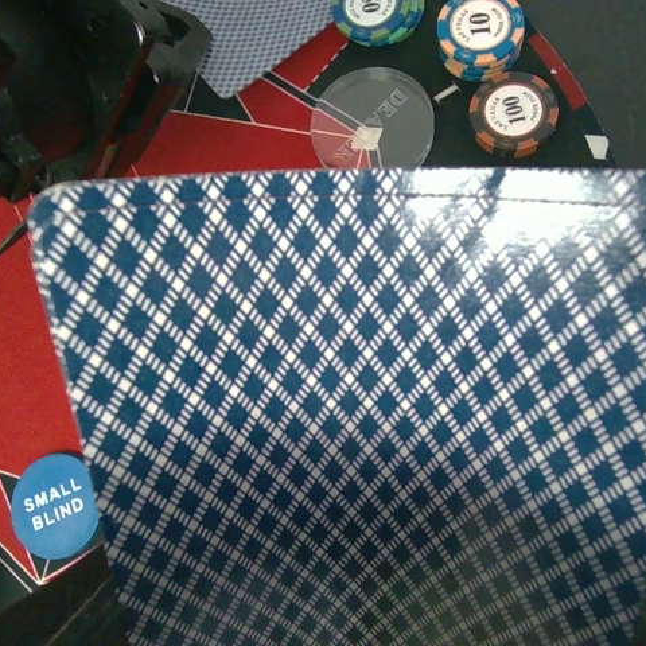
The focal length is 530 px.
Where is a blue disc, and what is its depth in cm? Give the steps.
Location: (55, 517)
Endpoints: (44, 458), (62, 558)
Span in pixels = sqrt((62 - 44)^2 + (558 - 458)^2) = 102 px
True span ≈ 4.7 cm
Depth = focal length * true span / span in pixels = 530 * 4.7 / 102 = 24.4 cm
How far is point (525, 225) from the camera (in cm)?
4.8
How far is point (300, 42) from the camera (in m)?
0.27
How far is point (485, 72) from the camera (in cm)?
24.5
